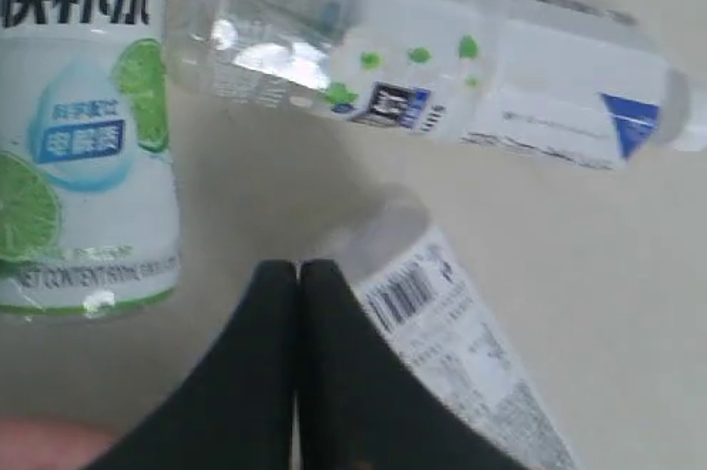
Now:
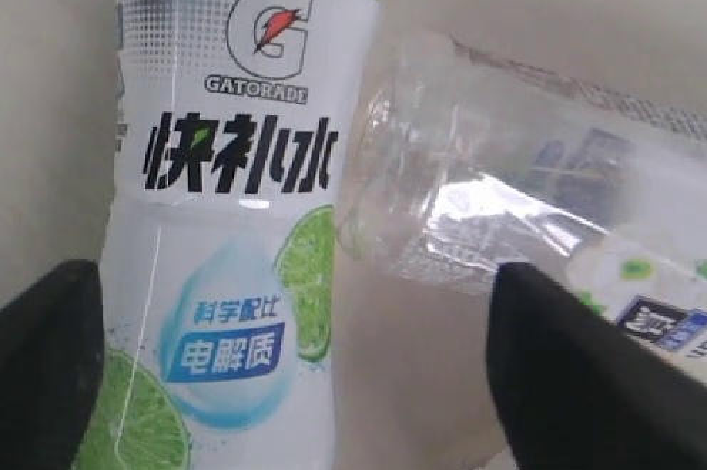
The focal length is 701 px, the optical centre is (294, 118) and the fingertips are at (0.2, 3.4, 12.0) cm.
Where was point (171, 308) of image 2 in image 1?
[34, 111]
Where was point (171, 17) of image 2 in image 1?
out of view
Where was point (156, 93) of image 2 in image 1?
out of view
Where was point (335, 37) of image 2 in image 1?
out of view
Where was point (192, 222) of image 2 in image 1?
[42, 47]
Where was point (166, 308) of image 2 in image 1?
[29, 112]
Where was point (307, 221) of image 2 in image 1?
[135, 48]
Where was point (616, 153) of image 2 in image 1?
out of view
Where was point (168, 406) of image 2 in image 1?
[40, 180]
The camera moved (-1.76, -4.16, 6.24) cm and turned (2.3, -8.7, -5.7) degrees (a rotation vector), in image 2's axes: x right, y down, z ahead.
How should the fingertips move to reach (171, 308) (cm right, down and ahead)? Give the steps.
Same point in image 1: (34, 111)
Lens distortion: small
With the camera's turn undone = (34, 111) rotated by (-2.3, 8.7, 5.7) degrees = (150, 119)
Shift in y = 119 - 308 = -189 px
Pixels from centre = 119 - 118 = 1 px
Depth = (focal length * move down - pixels from centre * move ahead) / shift = (701 * (-4.16) - 1 * 6.24) / (-189) = (-2916.16 - 6.24) / (-189) = -2922.4 / (-189) = 15.5 cm
Right of the camera = (x - centre x) * depth / focal length = (171 - 294) * 15.5 / 701 = -2.7 cm
Down from the camera = (y - centre y) * depth / focal length = (308 - 118) * 15.5 / 701 = 4.2 cm
Offset = (right, down, depth) - fingertips = (-2.7, 4.2, 15.5) - (0.2, 3.4, 12.0) = (-2.9, 0.8, 3.5) cm
Between the fingers? no
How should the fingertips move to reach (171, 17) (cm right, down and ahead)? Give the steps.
Same point in image 1: out of view, so can't triangulate
Depth: about 16.0 cm
Right of the camera = (x - centre x) * depth / focal length = (171 - 294) * 16.0 / 701 = -2.8 cm
Down from the camera = (y - centre y) * depth / focal length = (17 - 118) * 16.0 / 701 = -2.3 cm
Offset = (right, down, depth) - fingertips = (-2.8, -2.3, 16.0) - (0.2, 3.4, 12.0) = (-3.0, -5.7, 4.0) cm
Between the fingers? no
